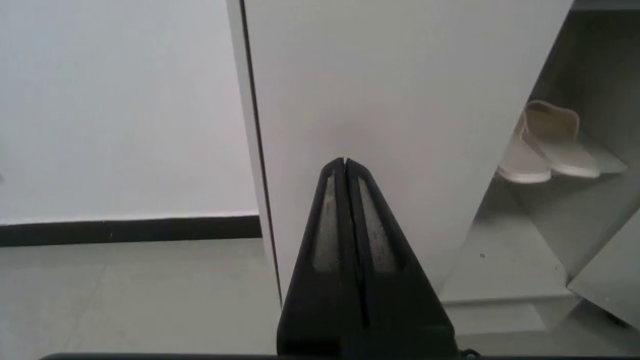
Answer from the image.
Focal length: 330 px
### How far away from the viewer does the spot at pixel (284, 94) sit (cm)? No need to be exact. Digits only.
25

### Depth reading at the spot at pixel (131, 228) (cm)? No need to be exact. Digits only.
68

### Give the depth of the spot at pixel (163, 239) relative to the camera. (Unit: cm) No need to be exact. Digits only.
70

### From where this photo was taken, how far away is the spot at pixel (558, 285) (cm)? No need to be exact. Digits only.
51

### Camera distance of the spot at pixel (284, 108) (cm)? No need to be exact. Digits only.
26

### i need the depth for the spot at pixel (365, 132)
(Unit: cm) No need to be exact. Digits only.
28

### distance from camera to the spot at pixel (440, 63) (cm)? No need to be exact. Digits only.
25

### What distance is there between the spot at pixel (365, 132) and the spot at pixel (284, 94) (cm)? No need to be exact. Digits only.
7

